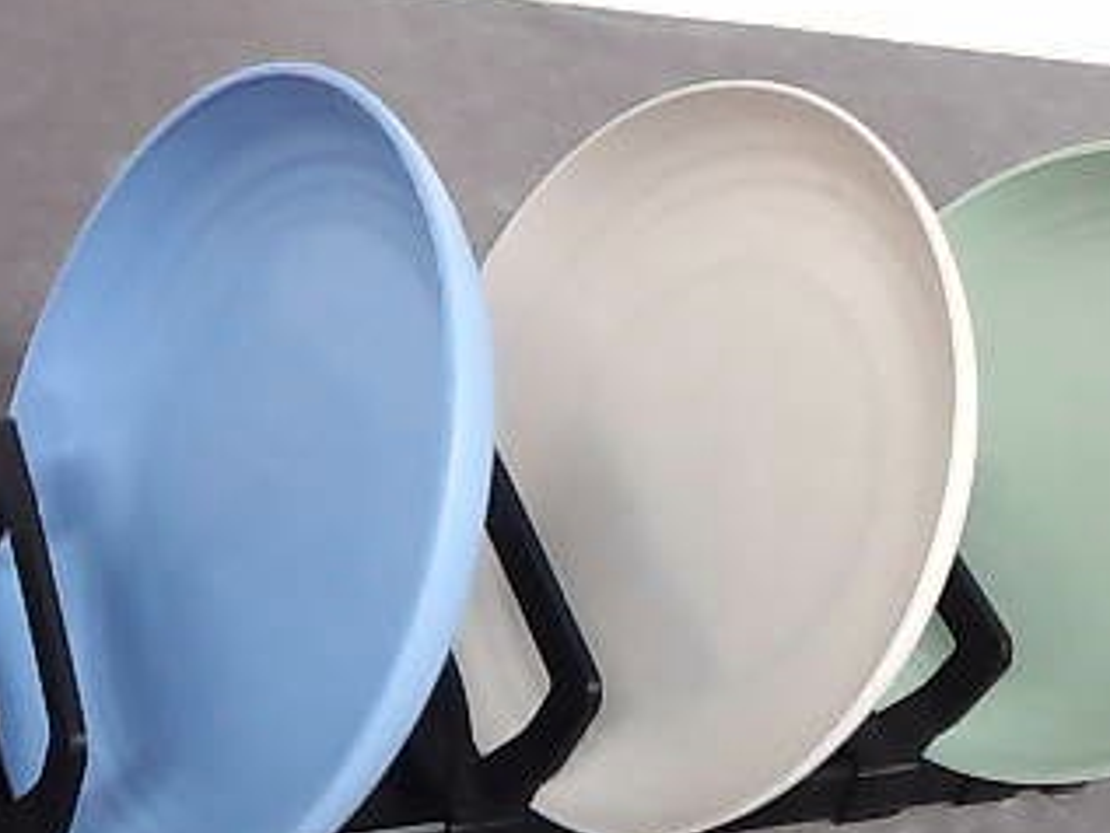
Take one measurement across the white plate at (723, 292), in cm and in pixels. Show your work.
Real span ≈ 19.1 cm
Edges: (706, 84), (776, 791)
Apparent span = √((776 − 706)² + (791 − 84)²) = 710 px
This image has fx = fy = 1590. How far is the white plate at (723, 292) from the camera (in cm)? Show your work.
Depth = focal length × real span / apparent span = 1590 × 19.1 / 710 = 42.8 cm
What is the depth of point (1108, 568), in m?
0.501
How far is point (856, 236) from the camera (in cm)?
40.0
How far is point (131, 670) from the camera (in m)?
0.423
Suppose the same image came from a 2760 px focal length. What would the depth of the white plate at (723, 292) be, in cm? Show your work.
Depth = focal length × real span / apparent span = 2760 × 19.1 / 710 = 74.2 cm
